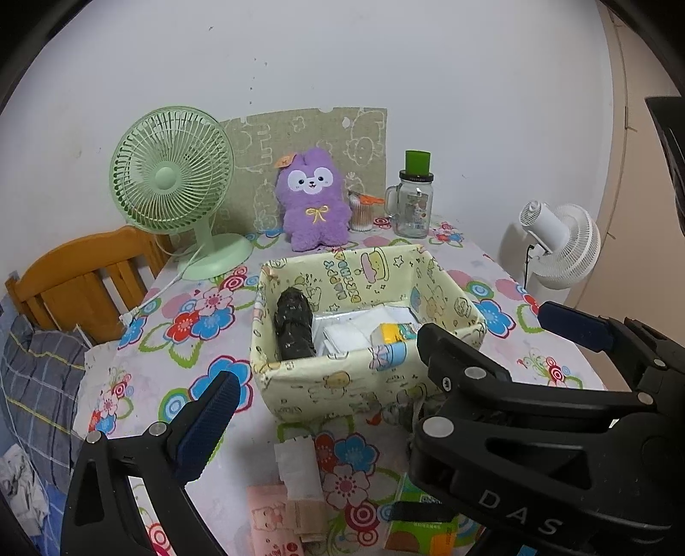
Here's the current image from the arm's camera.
From the image, the width of the purple plush rabbit is estimated at 5 inches.
The distance from the camera to the purple plush rabbit is 19 inches.
The direct distance between the pale yellow fabric box near (369, 379) and the white fan near (567, 232) works out to 31 inches.
